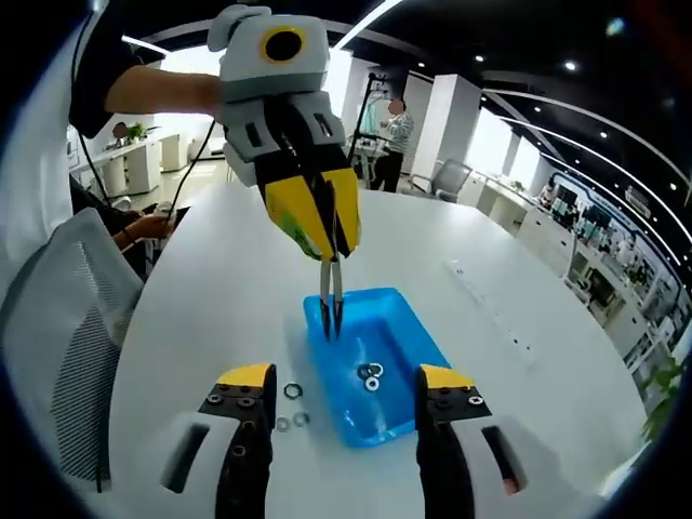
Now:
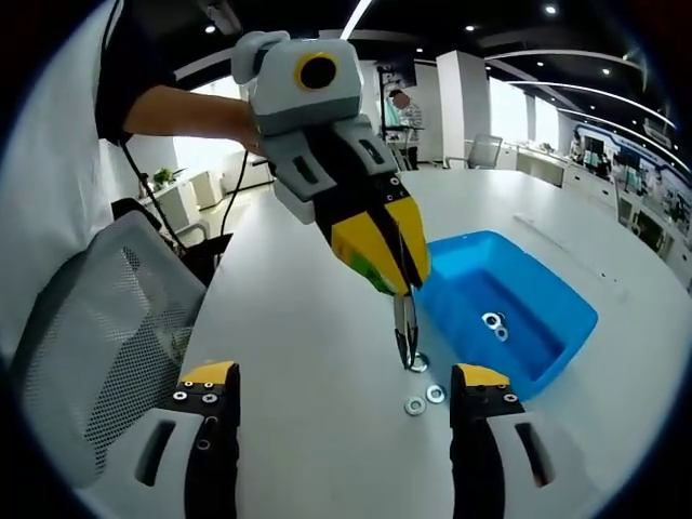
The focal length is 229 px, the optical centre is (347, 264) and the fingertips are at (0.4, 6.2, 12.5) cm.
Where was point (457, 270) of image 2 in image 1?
[357, 317]
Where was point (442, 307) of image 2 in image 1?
[321, 354]
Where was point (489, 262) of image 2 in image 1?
[386, 314]
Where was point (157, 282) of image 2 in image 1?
[103, 275]
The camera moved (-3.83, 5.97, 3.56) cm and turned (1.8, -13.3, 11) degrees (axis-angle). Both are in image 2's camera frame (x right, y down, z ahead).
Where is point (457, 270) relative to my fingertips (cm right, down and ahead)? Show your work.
Same point in image 1: (357, 317)
Lens distortion: small
Corrected for the turn = (357, 317) rotated by (-1.8, 13.3, -11) degrees = (423, 319)
Shift in y = 319 - 270 = 49 px
Pixels from centre = 319 - 264 = 55 px
Depth = (focal length * move down - pixels from centre * move ahead) / shift = (229 * 5.97 - 55 * 3.56) / 49 = (1367.13 - 195.8) / 49 = 1171.33 / 49 = 23.9 cm
Right of the camera ~ 12.6 cm
Down from the camera ~ 0.7 cm
Offset = (right, down, depth) - fingertips = (12.6, 0.7, 23.9) - (0.4, 6.2, 12.5) = (12.2, -5.5, 11.4) cm
Between the fingers? no
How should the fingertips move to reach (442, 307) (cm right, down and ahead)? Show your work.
Same point in image 1: (321, 354)
Lens distortion: small
Corrected for the turn = (321, 354) rotated by (-1.8, 13.3, -11) degrees = (393, 362)
Shift in y = 362 - 307 = 55 px
Pixels from centre = 362 - 264 = 98 px
Depth = (focal length * move down - pixels from centre * move ahead) / shift = (229 * 5.97 - 98 * 3.56) / 55 = (1367.13 - 348.88) / 55 = 1018.25 / 55 = 18.5 cm
Right of the camera ~ 8.3 cm
Down from the camera ~ 3.8 cm
Offset = (right, down, depth) - fingertips = (8.3, 3.8, 18.5) - (0.4, 6.2, 12.5) = (7.9, -2.4, 6.0) cm
Between the fingers? no
